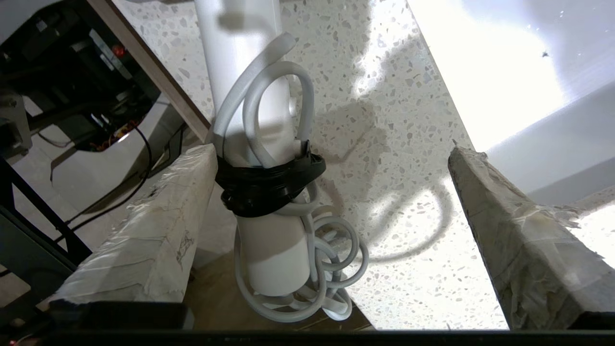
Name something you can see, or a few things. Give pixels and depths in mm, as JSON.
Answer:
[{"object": "black strap", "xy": [269, 182], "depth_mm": 122}]

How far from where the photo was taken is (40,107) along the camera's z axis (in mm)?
749

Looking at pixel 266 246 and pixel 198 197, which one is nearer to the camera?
pixel 198 197

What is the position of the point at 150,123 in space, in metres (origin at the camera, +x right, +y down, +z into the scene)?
(-0.429, -0.139, 0.818)

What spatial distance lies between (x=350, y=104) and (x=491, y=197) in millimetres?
98

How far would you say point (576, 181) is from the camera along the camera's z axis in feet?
0.73

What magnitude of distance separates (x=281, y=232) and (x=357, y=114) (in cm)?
7.9

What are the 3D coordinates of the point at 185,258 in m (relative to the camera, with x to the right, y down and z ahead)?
(-0.036, 0.024, 0.088)

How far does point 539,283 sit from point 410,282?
0.536 feet

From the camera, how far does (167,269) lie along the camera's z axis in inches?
3.03

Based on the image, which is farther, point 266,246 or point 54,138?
point 54,138

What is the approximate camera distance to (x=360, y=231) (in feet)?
0.68

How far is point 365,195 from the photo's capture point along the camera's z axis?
0.640 ft

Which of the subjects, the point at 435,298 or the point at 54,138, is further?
the point at 54,138

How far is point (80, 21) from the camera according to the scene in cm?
69.4

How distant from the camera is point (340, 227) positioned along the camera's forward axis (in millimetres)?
201

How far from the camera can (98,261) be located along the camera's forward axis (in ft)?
0.23

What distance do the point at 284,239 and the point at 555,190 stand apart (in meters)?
0.21
